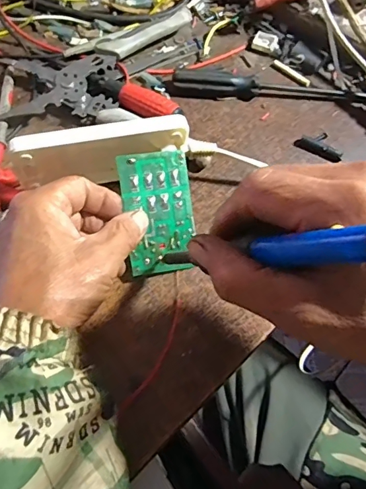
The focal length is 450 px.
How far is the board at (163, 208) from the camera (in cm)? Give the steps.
Edge pixels: (150, 152), (166, 273)
Real span ≈ 8.8 cm
Apparent span = √((166 - 150)² + (273 - 152)²) = 122 px
Distance = focal length · real span / apparent span = 450 · 8.8 / 122 = 32.5 cm
